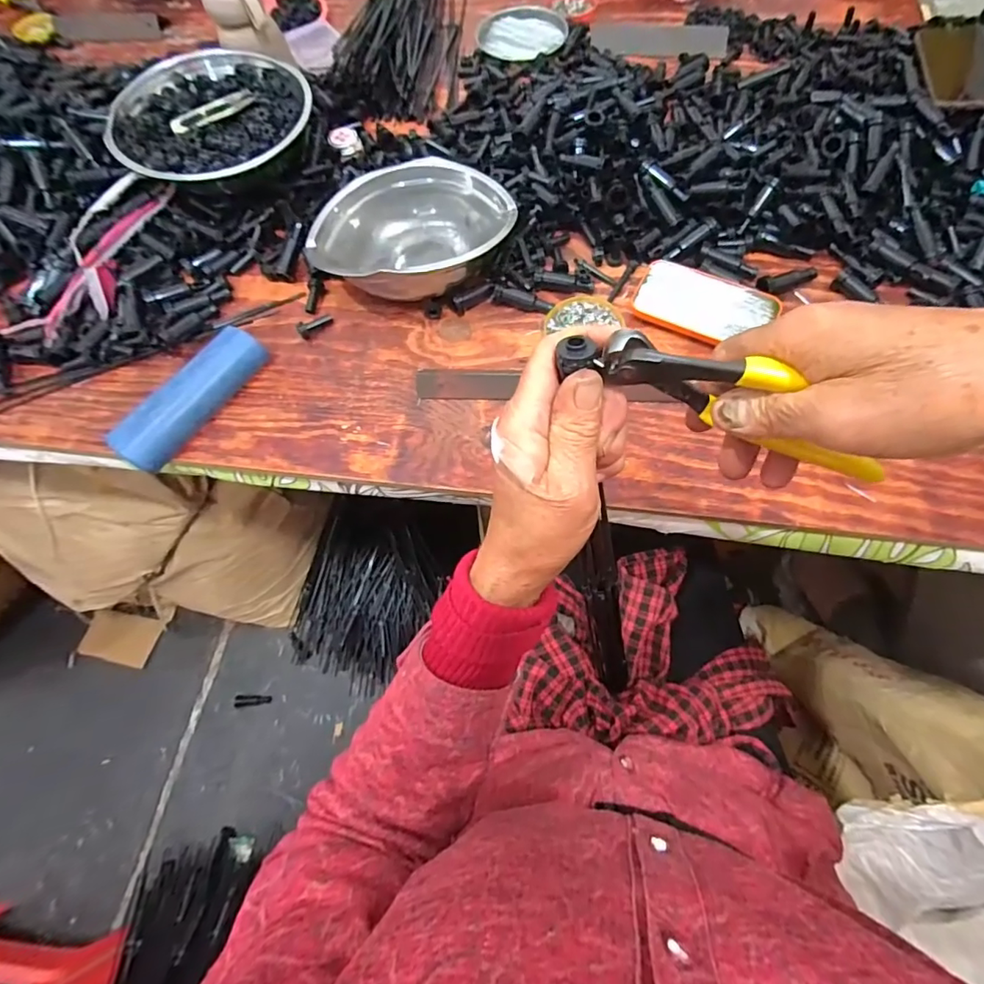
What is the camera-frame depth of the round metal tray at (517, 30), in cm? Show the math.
Edge pixels: (477, 33), (568, 33)
True span parallel to the image plane ≈ 13.9 cm
Apparent span = 568 − 477 = 91 px
Focal length ≈ 520 px
Depth = focal length × true span / apparent span = 520 × 13.9 / 91 = 79.4 cm
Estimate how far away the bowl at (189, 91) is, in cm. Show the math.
Edge pixels: (108, 117), (310, 117)
True span parallel to the image plane ≈ 24.1 cm
Apparent span = 310 − 108 = 202 px
Depth = focal length × true span / apparent span = 520 × 24.1 / 202 = 62.0 cm
